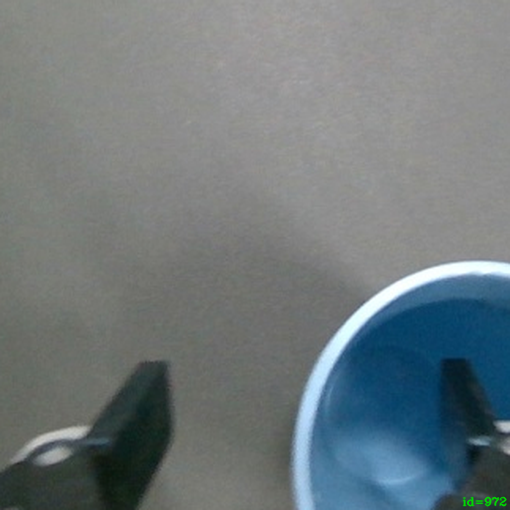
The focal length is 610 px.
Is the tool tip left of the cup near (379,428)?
yes
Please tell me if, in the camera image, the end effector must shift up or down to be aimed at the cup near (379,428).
Down, in the image.
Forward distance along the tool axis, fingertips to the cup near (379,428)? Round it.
Roughly 5 centimeters.
